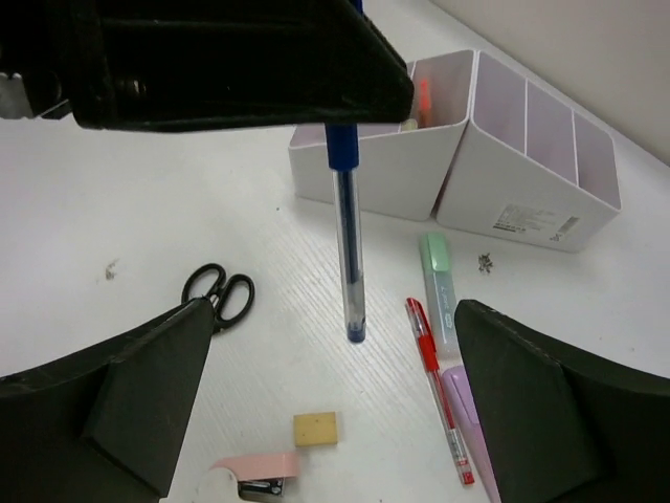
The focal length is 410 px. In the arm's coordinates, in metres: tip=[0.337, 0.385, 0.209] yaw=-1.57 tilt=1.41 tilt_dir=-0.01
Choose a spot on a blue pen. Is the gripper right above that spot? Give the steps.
Blue pen: pixel (340, 136)
Going straight down, the gripper lands at: (329, 410)
Gap right in the picture ≈ 0.002 m
Gap up in the picture ≈ 0.032 m
Picture right, in the arm's axes = (cos(yaw), sin(yaw)) = (cos(-1.57), sin(-1.57)) = (0.001, -1.000)
Picture up, in the arm's axes = (-sin(yaw), cos(yaw)) = (1.000, 0.001)
Move = gap right × picture right + gap up × picture up = 0.002 × (0.001, -1.000) + 0.032 × (1.000, 0.001) = (0.032, -0.002) m
New position = tip + move = (0.337, 0.385) + (0.032, -0.002) = (0.369, 0.383) m
Distance to move = √(0.032² + (-0.002)²) = 0.032 m
Lined up (within 0.02 m)? 0.032 ≥ 0.02, so no
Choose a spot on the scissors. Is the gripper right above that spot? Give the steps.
Scissors: pixel (220, 292)
Going straight down, the gripper lands at: (329, 410)
Gap right in the picture ≈ -0.098 m
Gap up in the picture ≈ 0.100 m
Picture right, in the arm's axes = (cos(yaw), sin(yaw)) = (cos(-1.57), sin(-1.57)) = (0.001, -1.000)
Picture up, in the arm's axes = (-sin(yaw), cos(yaw)) = (1.000, 0.001)
Move = gap right × picture right + gap up × picture up = -0.098 × (0.001, -1.000) + 0.100 × (1.000, 0.001) = (0.100, 0.098) m
New position = tip + move = (0.337, 0.385) + (0.100, 0.098) = (0.437, 0.483) m
Distance to move = √(0.100² + 0.098²) = 0.140 m
Lined up (within 0.02 m)? 0.140 ≥ 0.02, so no
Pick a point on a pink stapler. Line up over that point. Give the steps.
Pink stapler: pixel (233, 479)
Going straight down, the gripper lands at: (329, 410)
Gap right in the picture ≈ -0.065 m
Gap up in the picture ≈ -0.048 m
Picture right, in the arm's axes = (cos(yaw), sin(yaw)) = (cos(-1.57), sin(-1.57)) = (0.001, -1.000)
Picture up, in the arm's axes = (-sin(yaw), cos(yaw)) = (1.000, 0.001)
Move = gap right × picture right + gap up × picture up = -0.065 × (0.001, -1.000) + (-0.048) × (1.000, 0.001) = (-0.048, 0.065) m
New position = tip + move = (0.337, 0.385) + (-0.048, 0.065) = (0.289, 0.450) m
Distance to move = √((-0.048)² + 0.065²) = 0.081 m
Lined up before the move (within 0.02 m)? 0.081 ≥ 0.02, so no
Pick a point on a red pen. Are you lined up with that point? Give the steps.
Red pen: pixel (415, 309)
Going straight down, the gripper lands at: (329, 410)
Gap right in the picture ≈ 0.075 m
Gap up in the picture ≈ 0.084 m
Picture right, in the arm's axes = (cos(yaw), sin(yaw)) = (cos(-1.57), sin(-1.57)) = (0.001, -1.000)
Picture up, in the arm's axes = (-sin(yaw), cos(yaw)) = (1.000, 0.001)
Move = gap right × picture right + gap up × picture up = 0.075 × (0.001, -1.000) + 0.084 × (1.000, 0.001) = (0.084, -0.075) m
New position = tip + move = (0.337, 0.385) + (0.084, -0.075) = (0.421, 0.310) m
Distance to move = √(0.084² + (-0.075)²) = 0.113 m
Lined up (within 0.02 m)? 0.113 ≥ 0.02, so no
